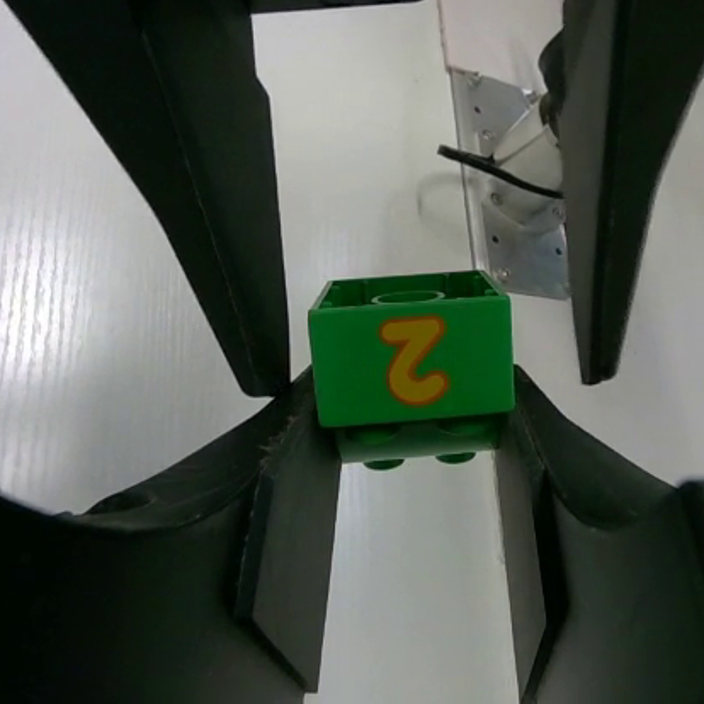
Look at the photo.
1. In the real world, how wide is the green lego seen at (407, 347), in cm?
approximately 3.1 centimetres
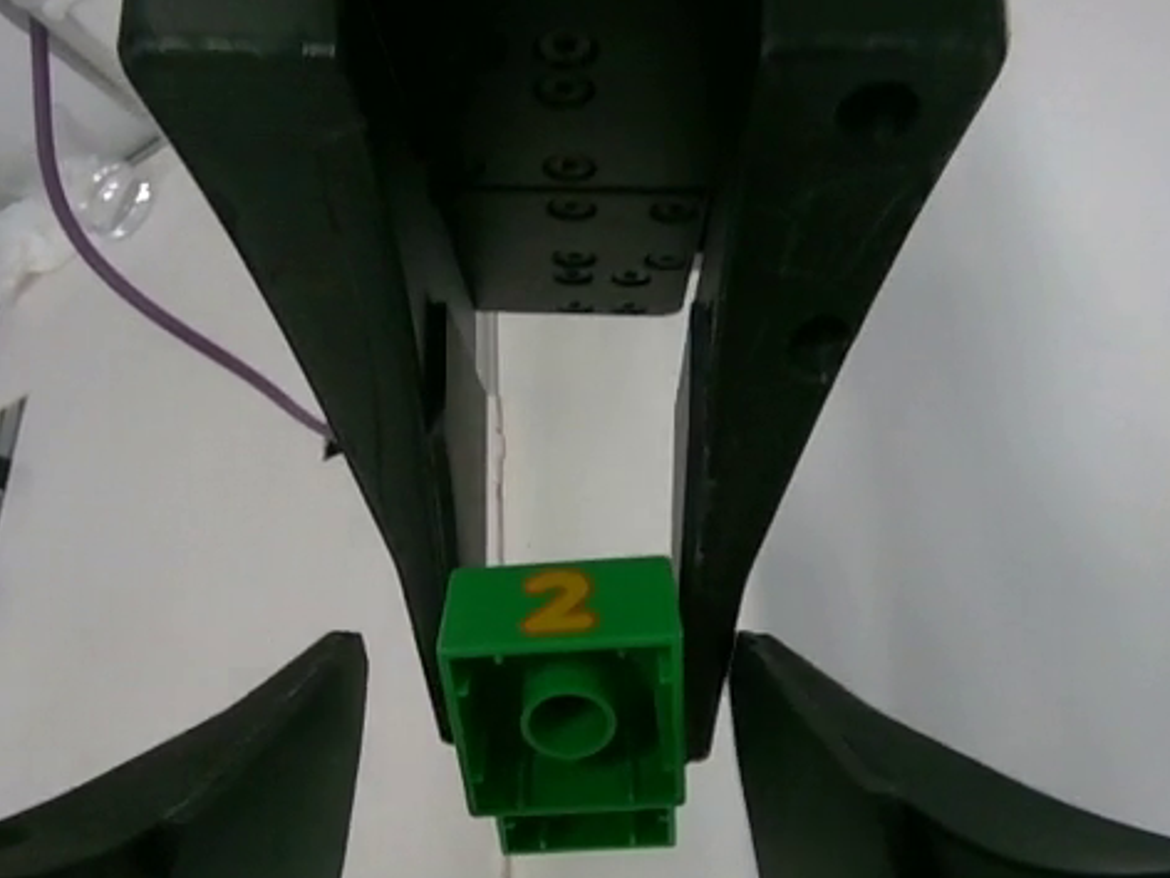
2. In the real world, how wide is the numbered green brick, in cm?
approximately 3.1 centimetres
